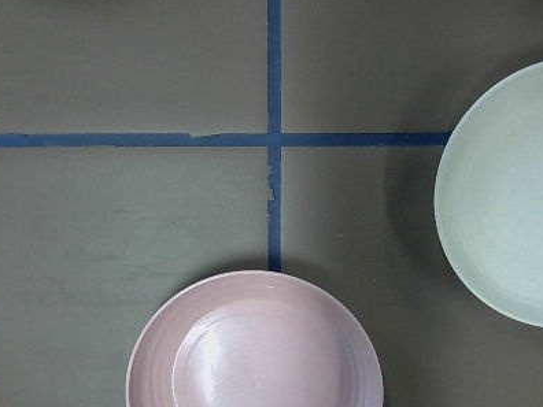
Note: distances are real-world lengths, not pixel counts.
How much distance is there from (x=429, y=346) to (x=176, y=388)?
210 mm

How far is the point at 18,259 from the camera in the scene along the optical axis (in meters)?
0.51

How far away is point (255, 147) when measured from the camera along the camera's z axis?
1.617 feet

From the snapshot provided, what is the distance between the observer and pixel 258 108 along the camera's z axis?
1.603 ft

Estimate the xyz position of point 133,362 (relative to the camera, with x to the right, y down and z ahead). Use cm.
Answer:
(-10.8, 12.4, 49.7)

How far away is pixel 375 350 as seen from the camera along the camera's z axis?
0.51 m

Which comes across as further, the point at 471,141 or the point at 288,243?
the point at 288,243

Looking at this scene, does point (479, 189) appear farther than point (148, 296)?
No

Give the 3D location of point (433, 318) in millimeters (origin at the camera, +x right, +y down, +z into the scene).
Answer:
(131, 93, 505)

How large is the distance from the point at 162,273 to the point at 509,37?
0.32 m

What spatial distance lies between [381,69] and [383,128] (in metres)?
0.04

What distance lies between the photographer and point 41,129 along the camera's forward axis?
498 millimetres

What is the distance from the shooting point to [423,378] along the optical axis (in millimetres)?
512

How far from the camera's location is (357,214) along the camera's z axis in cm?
49.7

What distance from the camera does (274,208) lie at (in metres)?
0.50

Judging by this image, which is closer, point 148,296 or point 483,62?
point 483,62

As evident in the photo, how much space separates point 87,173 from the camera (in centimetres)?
50.1

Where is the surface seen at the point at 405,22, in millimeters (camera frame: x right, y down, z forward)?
(100, -135, 475)

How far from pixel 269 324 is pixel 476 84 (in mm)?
245

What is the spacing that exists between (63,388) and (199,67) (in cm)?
28.4

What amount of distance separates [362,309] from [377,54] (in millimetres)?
199
